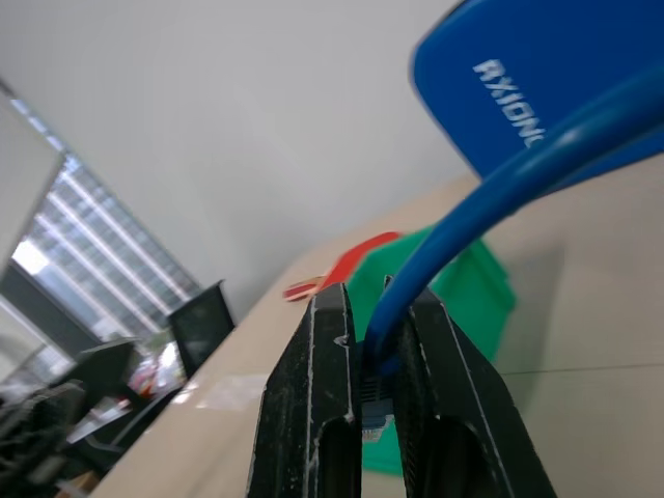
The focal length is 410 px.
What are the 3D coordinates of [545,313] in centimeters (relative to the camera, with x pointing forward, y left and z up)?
(28.0, -15.1, -4.5)

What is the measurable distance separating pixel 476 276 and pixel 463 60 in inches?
7.99

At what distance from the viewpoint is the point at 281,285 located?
807 millimetres

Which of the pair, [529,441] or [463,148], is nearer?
[529,441]

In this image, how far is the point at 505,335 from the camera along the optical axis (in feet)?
0.95

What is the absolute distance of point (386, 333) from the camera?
7.3cm

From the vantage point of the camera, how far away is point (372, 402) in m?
0.08

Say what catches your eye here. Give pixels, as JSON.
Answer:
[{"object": "blue cable", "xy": [498, 176]}]

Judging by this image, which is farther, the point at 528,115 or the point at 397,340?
the point at 528,115

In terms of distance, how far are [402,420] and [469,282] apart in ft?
0.73

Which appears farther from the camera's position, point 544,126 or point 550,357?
point 544,126

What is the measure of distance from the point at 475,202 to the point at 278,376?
4.1 cm

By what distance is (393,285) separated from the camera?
0.221ft

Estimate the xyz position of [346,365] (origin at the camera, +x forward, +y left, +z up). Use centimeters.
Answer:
(6.4, -0.3, -1.8)

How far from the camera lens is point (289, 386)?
0.06 m

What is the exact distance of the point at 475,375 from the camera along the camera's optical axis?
0.06 meters

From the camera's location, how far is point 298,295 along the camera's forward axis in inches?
26.42

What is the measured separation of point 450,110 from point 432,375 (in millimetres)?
385
